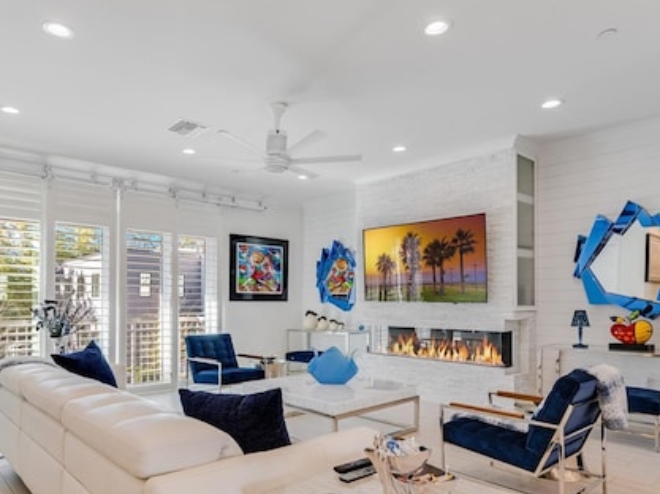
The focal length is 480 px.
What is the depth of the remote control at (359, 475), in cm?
171.3
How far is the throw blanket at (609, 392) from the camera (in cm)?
285.9
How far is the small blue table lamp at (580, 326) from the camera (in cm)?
464.1
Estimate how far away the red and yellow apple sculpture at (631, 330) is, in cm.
428.9
